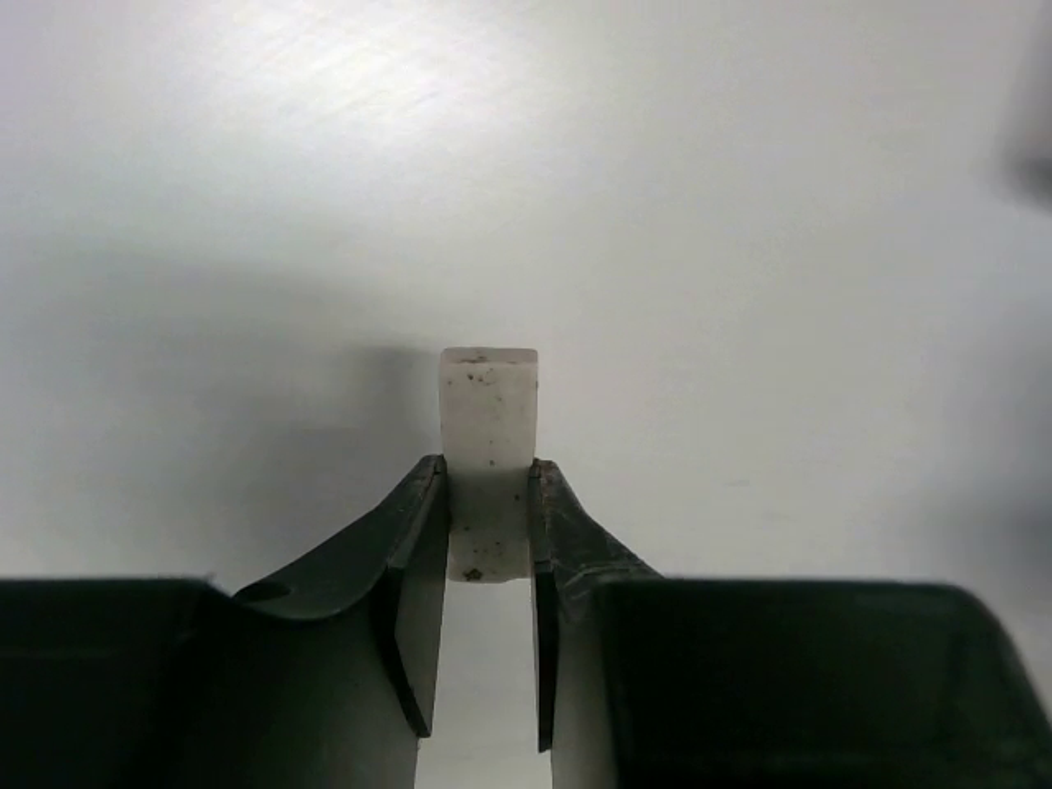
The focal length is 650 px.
Width-wise, the white eraser comes in at two centimetres.
The picture puts the white eraser at a depth of thirteen centimetres.
